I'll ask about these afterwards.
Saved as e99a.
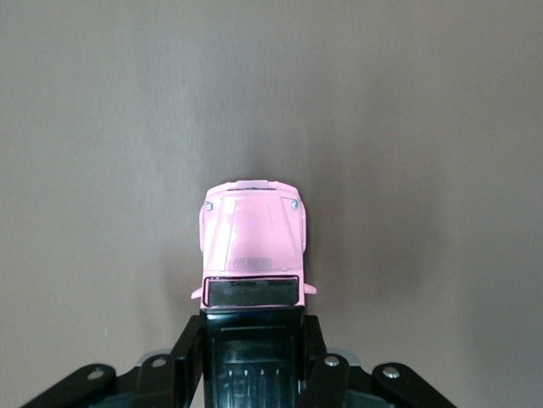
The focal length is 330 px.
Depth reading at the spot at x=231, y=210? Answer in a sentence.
The spot at x=231, y=210 has a depth from the camera of 150 millimeters.

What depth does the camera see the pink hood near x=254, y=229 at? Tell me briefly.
The depth of the pink hood near x=254, y=229 is 150 millimeters.

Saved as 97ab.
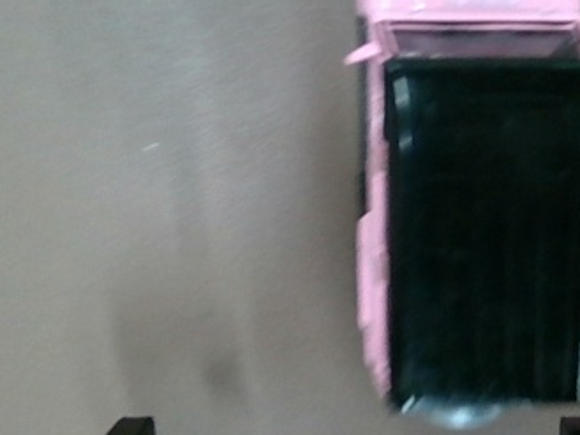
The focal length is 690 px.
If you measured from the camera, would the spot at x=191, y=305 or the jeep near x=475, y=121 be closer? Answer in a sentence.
Of the spot at x=191, y=305 and the jeep near x=475, y=121, the one in front from the camera's view is the jeep near x=475, y=121.

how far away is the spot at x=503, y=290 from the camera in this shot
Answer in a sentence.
Looking through the camera, the spot at x=503, y=290 is about 122 millimeters away.

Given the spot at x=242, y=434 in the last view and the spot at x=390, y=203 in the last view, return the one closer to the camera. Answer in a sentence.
Depth-wise, of the spot at x=242, y=434 in the last view and the spot at x=390, y=203 in the last view, the nearer is the spot at x=390, y=203 in the last view.

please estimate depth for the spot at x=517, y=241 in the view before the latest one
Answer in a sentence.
Seen from the camera, the spot at x=517, y=241 in the view before the latest one lies at a depth of 185 millimeters.

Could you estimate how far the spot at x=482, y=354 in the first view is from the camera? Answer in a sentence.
The image puts the spot at x=482, y=354 in the first view at a depth of 190 millimeters.

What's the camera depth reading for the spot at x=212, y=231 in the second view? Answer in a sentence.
The spot at x=212, y=231 in the second view appears at a camera distance of 187 millimeters.

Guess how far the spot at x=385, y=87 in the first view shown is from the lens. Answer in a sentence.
The depth of the spot at x=385, y=87 in the first view shown is 175 millimeters.

